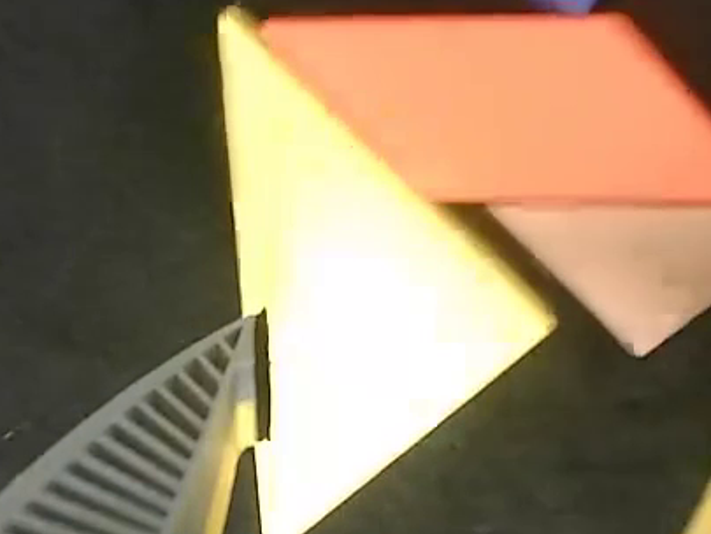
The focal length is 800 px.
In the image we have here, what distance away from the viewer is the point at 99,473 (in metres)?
0.092

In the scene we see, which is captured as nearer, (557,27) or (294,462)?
(557,27)

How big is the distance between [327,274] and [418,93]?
0.103 ft

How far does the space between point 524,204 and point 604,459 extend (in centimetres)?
5.3

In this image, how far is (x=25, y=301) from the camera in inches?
5.50

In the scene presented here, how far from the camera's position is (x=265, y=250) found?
125 mm

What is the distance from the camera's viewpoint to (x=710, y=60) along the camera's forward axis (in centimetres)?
11.7

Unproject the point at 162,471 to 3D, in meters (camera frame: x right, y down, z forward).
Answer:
(-0.023, 0.024, 0.094)

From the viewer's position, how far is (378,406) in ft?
0.439

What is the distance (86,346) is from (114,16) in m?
0.059

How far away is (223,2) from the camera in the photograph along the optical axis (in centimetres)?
11.7

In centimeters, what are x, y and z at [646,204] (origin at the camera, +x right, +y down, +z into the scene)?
(4.2, -0.9, 11.9)

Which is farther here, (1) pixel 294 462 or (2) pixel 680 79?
(1) pixel 294 462

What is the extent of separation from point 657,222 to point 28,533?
9.2 centimetres

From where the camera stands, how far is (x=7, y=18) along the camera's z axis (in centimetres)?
12.0

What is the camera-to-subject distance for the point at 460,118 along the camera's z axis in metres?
0.116

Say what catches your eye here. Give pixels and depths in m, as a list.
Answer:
- orange parallelogram (518, 108): 0.115 m
- yellow triangle (360, 318): 0.128 m
- pale triangle (659, 257): 0.122 m
